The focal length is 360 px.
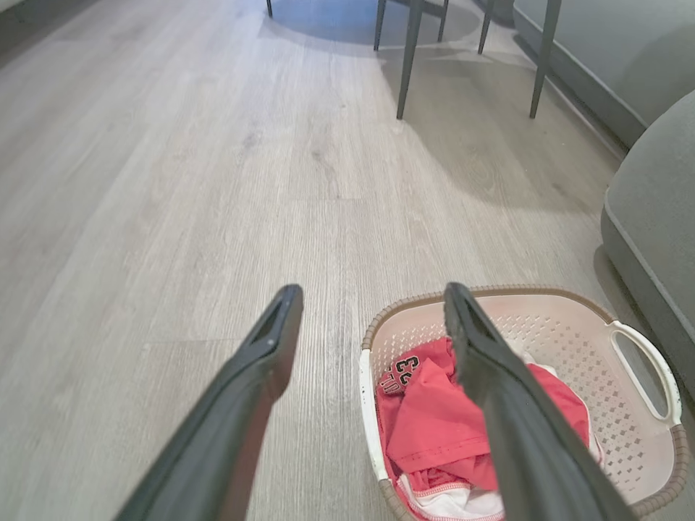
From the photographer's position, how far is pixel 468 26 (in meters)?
1.405

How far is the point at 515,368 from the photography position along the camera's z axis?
0.072 meters

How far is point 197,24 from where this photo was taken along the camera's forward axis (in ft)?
4.479

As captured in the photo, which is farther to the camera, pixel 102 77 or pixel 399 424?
pixel 102 77

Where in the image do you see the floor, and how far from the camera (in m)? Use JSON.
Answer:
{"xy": [103, 181], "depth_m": 0.781}

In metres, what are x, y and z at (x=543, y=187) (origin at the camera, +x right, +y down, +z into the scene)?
(0.446, -0.168, 0.755)

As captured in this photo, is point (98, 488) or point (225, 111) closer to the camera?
point (98, 488)

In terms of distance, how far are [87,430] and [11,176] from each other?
25.82 inches

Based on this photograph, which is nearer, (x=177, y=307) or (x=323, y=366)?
(x=323, y=366)

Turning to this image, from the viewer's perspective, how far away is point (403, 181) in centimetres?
76.9

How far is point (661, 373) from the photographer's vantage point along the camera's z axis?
310mm

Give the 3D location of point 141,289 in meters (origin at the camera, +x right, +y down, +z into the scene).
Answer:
(-0.336, 0.046, 0.607)

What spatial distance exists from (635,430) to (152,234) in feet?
2.542

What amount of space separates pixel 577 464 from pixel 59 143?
113.8cm

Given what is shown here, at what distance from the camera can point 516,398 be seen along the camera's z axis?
67 millimetres

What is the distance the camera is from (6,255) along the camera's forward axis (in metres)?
0.660

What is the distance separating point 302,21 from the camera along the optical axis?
4.616 feet

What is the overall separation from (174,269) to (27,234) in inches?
12.36
